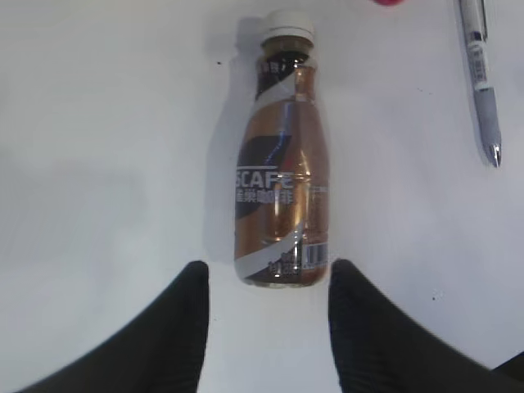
<question>In standard image coordinates, where y grows downward, which of the white cap at (282, 22) or the bottle at (282, 167) has the smaller y value?</question>
<answer>the white cap</answer>
<question>If you slide a sheet of paper down over the printed photo from its top edge, which of the white cap at (282, 22) or the bottle at (282, 167) gets hidden first?</question>
<answer>the white cap</answer>
